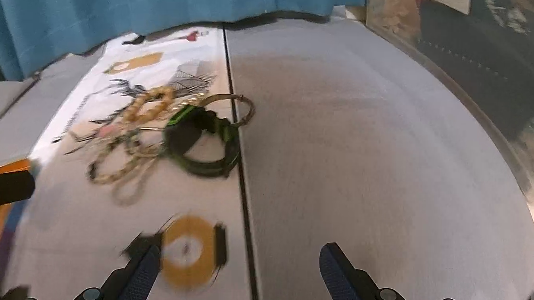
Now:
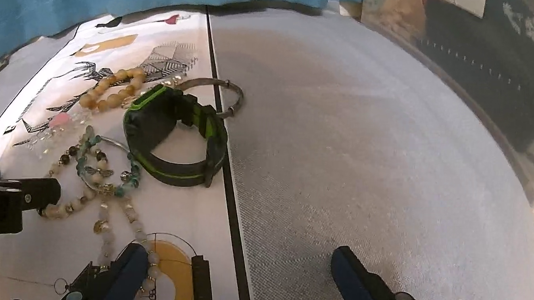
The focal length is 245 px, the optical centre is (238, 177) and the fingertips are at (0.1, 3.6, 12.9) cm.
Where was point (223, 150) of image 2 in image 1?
[237, 150]
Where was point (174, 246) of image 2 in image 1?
[201, 218]
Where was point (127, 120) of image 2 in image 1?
[166, 133]
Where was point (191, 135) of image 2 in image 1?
[213, 140]
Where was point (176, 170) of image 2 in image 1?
[202, 166]
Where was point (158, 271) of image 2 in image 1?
[189, 235]
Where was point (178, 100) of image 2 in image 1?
[202, 116]
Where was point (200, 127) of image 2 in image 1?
[220, 134]
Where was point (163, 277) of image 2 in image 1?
[192, 240]
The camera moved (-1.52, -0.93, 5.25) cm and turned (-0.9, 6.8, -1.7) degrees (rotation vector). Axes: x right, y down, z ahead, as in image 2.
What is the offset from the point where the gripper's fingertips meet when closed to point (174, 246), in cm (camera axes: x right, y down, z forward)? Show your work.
In image 1: (201, 218)
Lens distortion: small
Corrected for the turn = (201, 218) rotated by (0.9, -6.8, 1.7) degrees = (170, 213)
Parallax in y = 213 - 246 = -33 px
Pixels from centre = 213 - 177 = 36 px
Depth = (focal length × move down - pixels from centre × move ahead) / parallax = (245 × (-0.93) - 36 × 5.25) / (-33) = (-227.85 - 189) / (-33) = -416.85 / (-33) = 12.6 cm
Right of the camera ≈ -3.4 cm
Down from the camera ≈ 3.8 cm
From the fingertips = (right, down, depth) - fingertips = (-3.4, 3.8, 12.6) - (0.1, 3.6, 12.9) = (-3.5, 0.2, -0.3) cm
Would the fingertips close on that exact spot? maybe
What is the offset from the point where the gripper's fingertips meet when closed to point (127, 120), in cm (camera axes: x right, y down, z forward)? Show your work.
In image 1: (166, 133)
Lens distortion: too large to triangulate
Depth by eye ≈ 13.3 cm
Right of the camera ≈ -6.6 cm
Down from the camera ≈ -3.4 cm
From the fingertips = (right, down, depth) - fingertips = (-6.6, -3.4, 13.3) - (0.1, 3.6, 12.9) = (-6.7, -7.0, 0.4) cm
Would the fingertips close on that exact spot? no
